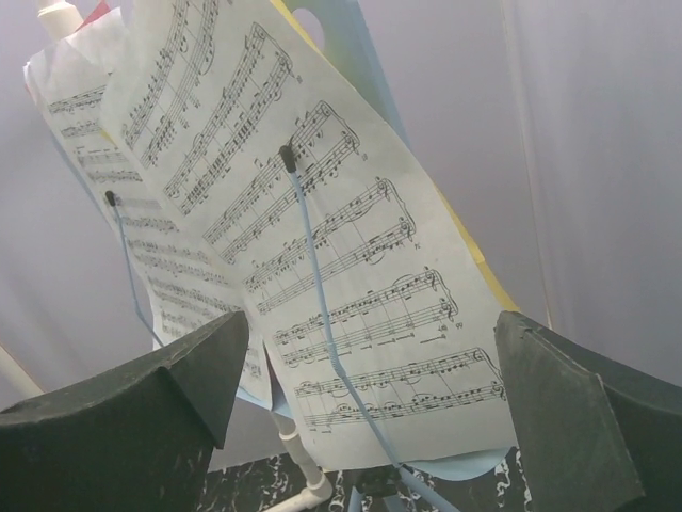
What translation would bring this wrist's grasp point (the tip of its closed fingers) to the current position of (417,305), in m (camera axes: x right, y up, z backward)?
(0.026, -0.002, -0.064)

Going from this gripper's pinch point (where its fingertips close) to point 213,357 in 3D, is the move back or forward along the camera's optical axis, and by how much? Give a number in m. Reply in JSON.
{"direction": "back", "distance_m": 0.027}

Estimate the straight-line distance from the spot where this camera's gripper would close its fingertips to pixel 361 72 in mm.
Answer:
95

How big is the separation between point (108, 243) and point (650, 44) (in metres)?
0.711

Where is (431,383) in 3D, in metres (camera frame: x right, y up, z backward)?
(0.045, -0.063, -0.224)

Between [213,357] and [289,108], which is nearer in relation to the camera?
[213,357]

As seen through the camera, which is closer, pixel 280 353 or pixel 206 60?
pixel 206 60

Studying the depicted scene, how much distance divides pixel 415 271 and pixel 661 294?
19.7 cm

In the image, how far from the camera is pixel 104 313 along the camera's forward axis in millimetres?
774

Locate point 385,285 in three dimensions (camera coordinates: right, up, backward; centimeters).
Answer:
(2.2, -1.4, -22.3)

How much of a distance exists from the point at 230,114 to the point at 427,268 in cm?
12.9

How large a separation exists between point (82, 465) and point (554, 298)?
69.9cm

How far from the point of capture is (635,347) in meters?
0.365

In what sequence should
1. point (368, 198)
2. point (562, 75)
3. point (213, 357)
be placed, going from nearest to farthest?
point (213, 357)
point (368, 198)
point (562, 75)

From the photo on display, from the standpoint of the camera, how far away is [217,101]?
243 millimetres

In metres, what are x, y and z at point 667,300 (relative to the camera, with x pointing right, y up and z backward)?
(0.211, -0.029, -0.280)

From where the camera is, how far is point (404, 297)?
217mm

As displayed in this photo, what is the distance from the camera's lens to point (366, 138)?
19.0 cm

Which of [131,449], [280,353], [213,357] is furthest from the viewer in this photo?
[280,353]

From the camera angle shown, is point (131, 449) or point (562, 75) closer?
point (131, 449)

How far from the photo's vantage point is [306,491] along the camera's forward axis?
2.573 ft

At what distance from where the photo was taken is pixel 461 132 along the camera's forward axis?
61.4cm

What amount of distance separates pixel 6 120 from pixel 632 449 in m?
0.770

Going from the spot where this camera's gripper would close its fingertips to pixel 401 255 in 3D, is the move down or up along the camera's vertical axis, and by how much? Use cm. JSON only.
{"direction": "up", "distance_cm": 2.1}

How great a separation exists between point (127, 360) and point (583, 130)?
77.9cm

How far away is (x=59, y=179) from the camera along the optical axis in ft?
2.200

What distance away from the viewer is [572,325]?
0.590 meters
